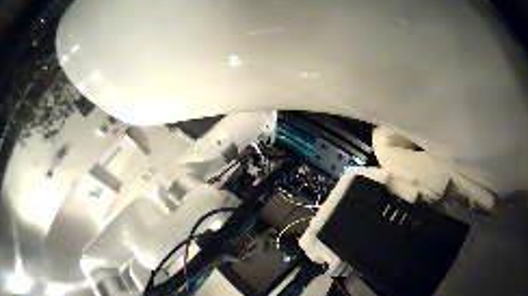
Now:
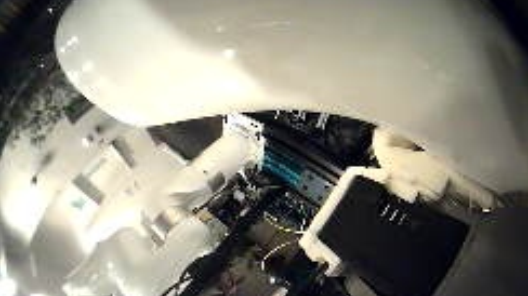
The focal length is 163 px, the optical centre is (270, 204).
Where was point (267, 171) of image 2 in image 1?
[280, 144]
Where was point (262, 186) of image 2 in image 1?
[276, 160]
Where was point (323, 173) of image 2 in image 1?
[338, 143]
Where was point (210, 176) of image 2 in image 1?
[224, 146]
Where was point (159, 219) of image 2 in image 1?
[173, 187]
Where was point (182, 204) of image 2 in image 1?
[197, 172]
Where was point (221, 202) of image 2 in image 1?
[235, 175]
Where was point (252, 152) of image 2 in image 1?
[265, 123]
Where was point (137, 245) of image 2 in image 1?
[152, 212]
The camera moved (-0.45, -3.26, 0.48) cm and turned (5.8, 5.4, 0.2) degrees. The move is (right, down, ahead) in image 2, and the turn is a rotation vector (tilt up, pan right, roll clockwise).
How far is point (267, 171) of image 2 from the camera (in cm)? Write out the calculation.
Same point in image 1: (280, 144)
Lens distortion: small
With the camera's turn undone = (280, 144) rotated by (-5.8, -5.4, -0.2) degrees = (264, 162)
Parallax in y = 162 - 171 = -9 px, too small to triangulate
Depth ~ 47.2 cm
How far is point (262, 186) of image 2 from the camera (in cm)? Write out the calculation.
Same point in image 1: (276, 160)
Lens distortion: small
With the camera's turn undone = (276, 160) rotated by (-5.8, -5.4, -0.2) degrees = (261, 177)
Parallax in y = 177 - 186 = -9 px, too small to triangulate
Depth ~ 53.0 cm
